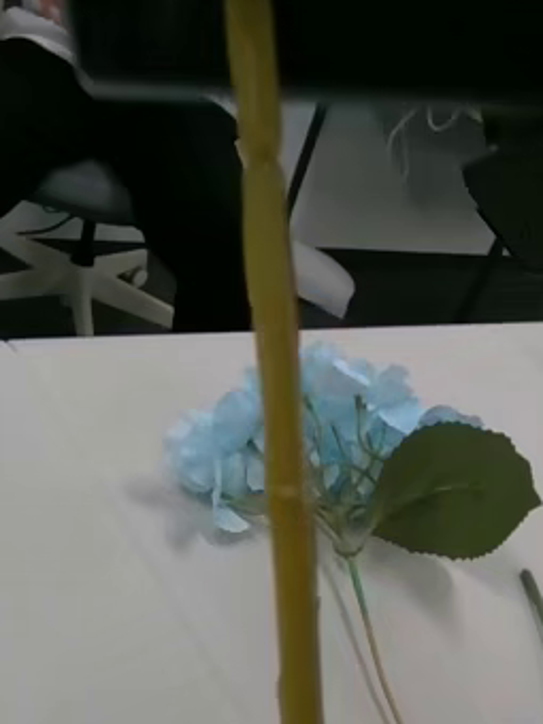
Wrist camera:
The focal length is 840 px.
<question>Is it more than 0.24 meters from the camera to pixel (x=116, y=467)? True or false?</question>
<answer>true</answer>
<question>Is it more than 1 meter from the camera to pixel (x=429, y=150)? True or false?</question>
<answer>true</answer>
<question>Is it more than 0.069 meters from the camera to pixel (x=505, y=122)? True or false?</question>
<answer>true</answer>
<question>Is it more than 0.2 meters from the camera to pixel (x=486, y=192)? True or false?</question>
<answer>false</answer>
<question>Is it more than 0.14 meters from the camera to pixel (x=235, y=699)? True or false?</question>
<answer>true</answer>
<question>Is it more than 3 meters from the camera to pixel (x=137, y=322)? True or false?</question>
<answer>false</answer>
